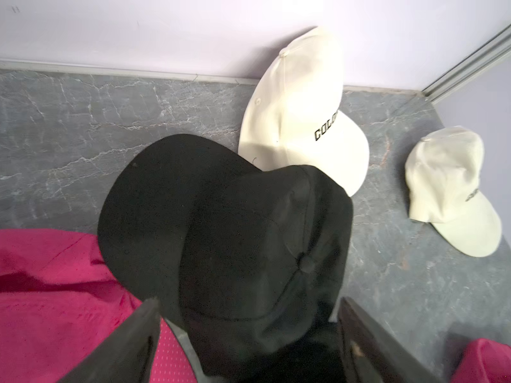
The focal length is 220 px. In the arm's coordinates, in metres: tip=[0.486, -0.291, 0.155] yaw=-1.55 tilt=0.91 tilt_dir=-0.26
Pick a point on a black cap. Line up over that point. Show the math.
Black cap: pixel (223, 237)
Going straight down, the gripper lands at: (212, 300)
Gap right in the image ~ 0.008 m
Gap up in the image ~ 0.044 m
Image right, in the arm's axes = (cos(yaw), sin(yaw)) = (cos(-1.55), sin(-1.55)) = (0.021, -1.000)
Image up, in the arm's axes = (-sin(yaw), cos(yaw)) = (1.000, 0.021)
Move = gap right * image right + gap up * image up = 0.008 * (0.021, -1.000) + 0.044 * (1.000, 0.021) = (0.044, -0.007) m
Target = tip + move = (0.486, -0.291) + (0.044, -0.007) = (0.530, -0.298) m
Distance to move = sqrt(0.044**2 + (-0.007)**2) = 0.045 m
Lined up to begin with (within 0.02 m)? 0.045 >= 0.02, so no
